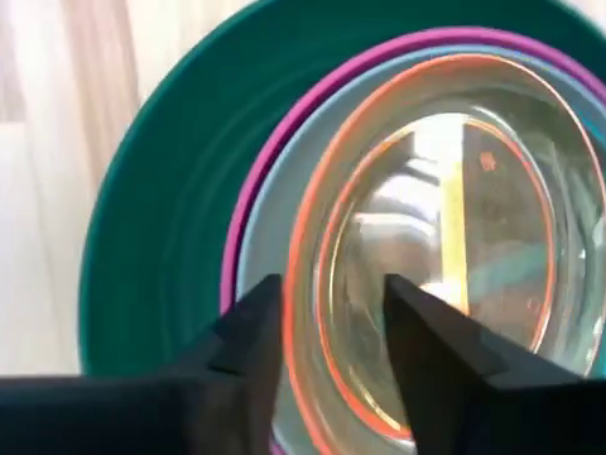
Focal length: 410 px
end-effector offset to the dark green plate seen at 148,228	left 2.3 inches, then up 0.4 inches, then forward 1.1 inches
